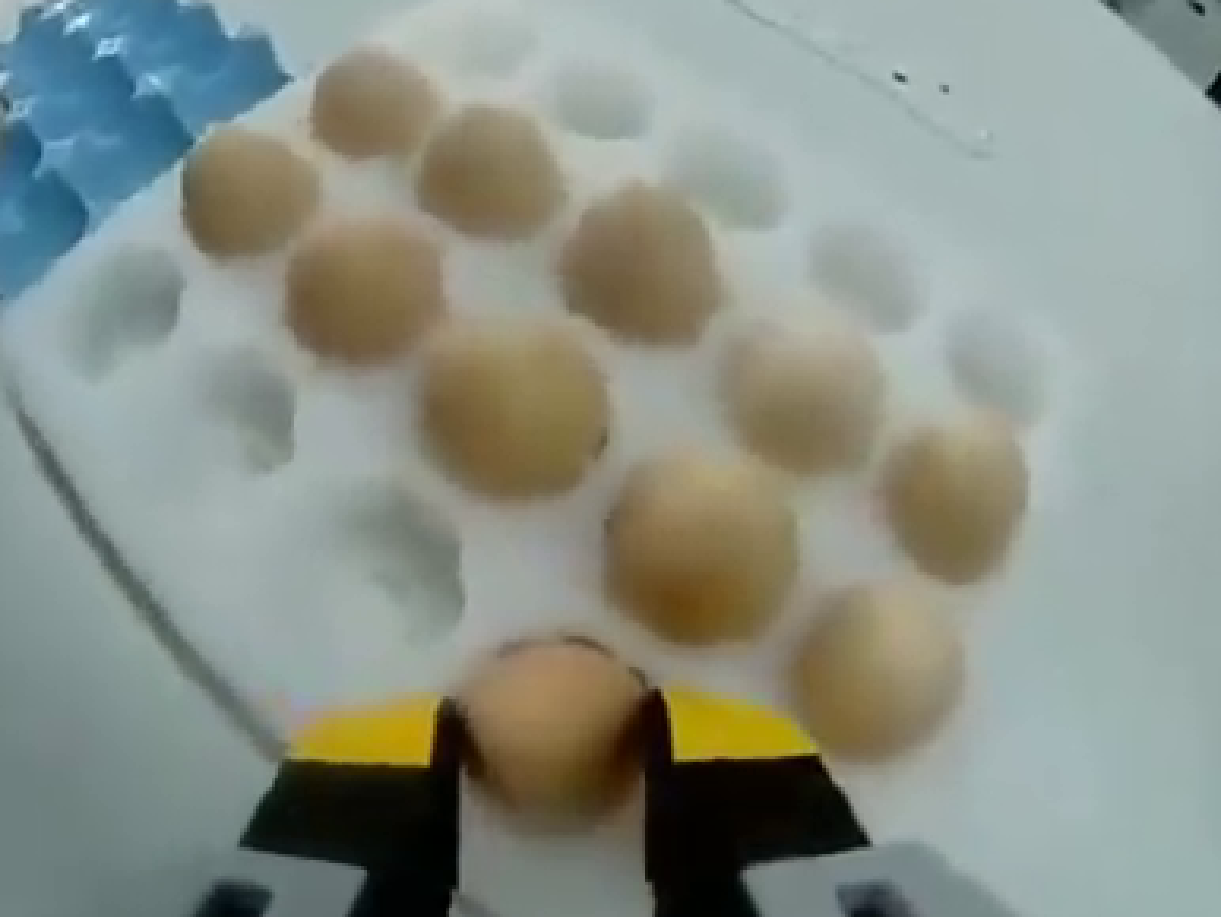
Suppose the blue egg tray at (112, 77) and a cup placed at the exact middle of the image trade positions. Which way does the blue egg tray at (112, 77) travel, right or left? Answer: right
Ignoring the half of the frame that the part of the blue egg tray at (112, 77) is in, which half remains to look at, right or left? Answer: right
